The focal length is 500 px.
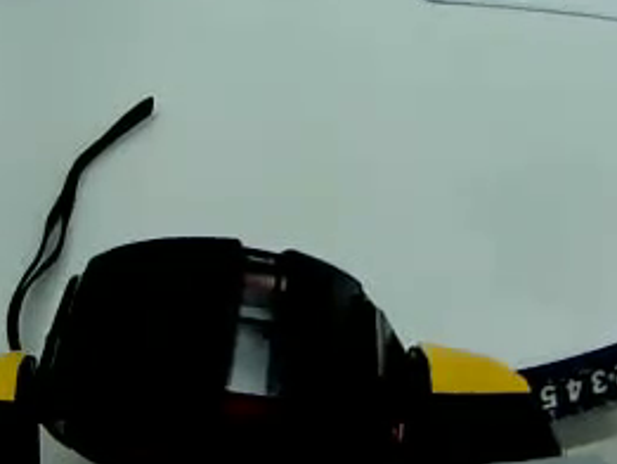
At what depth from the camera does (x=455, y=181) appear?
22.3cm

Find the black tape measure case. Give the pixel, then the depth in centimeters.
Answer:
(218, 320), 8.6 centimeters

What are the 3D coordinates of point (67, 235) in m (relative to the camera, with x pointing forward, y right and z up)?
(0.193, -0.100, -0.005)

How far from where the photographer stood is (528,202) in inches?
8.54

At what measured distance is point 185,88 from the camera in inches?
10.13

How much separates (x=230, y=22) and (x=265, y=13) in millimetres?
27

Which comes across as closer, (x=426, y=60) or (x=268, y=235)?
(x=268, y=235)

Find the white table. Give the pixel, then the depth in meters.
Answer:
[287,27], 0.301 meters

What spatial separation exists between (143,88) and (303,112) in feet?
0.299

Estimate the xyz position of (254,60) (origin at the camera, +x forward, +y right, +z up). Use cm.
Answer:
(27.6, -3.1, 9.9)

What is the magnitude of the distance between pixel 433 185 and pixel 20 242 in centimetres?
18.3

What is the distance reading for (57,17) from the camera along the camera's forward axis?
1.002 ft

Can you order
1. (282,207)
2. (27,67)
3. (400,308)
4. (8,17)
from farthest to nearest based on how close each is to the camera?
(8,17), (27,67), (282,207), (400,308)

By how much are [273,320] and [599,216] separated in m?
0.192

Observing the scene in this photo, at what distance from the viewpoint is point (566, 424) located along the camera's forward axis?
150mm

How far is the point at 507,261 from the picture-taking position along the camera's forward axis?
19.7 cm

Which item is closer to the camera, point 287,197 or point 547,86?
point 287,197

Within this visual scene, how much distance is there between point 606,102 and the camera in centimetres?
26.9

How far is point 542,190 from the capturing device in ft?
0.728
